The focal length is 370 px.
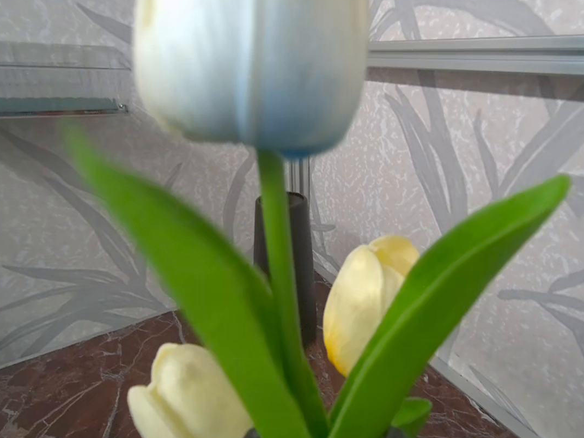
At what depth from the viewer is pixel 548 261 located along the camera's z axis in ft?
1.254

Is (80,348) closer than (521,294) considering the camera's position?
No

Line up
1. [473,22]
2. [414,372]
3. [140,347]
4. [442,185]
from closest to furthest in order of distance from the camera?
[414,372]
[473,22]
[442,185]
[140,347]

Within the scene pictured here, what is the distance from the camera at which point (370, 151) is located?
60.2 cm

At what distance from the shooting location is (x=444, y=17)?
0.442m

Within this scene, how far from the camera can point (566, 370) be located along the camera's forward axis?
0.382m

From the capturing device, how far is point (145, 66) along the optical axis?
67mm

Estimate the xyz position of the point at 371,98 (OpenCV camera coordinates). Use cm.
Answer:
(12.7, -17.6, 57.9)

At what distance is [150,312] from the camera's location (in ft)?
2.407

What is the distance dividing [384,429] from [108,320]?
2.364 ft

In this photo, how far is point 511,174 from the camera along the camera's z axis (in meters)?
0.403

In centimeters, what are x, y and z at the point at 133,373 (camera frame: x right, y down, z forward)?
(-22.1, 20.6, 53.1)

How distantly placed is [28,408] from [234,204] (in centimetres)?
42.9

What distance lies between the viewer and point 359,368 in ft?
0.275

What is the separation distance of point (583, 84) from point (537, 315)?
0.772ft

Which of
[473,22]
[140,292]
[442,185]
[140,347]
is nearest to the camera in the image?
[473,22]

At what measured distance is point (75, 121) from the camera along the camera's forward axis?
0.589 metres

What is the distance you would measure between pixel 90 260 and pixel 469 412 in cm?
62.8

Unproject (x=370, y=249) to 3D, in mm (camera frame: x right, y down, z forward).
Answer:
(25, 9, 112)

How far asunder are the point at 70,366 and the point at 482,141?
63.1cm

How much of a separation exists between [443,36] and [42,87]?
535 millimetres

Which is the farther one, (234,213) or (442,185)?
(234,213)

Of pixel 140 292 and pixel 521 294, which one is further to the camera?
pixel 140 292
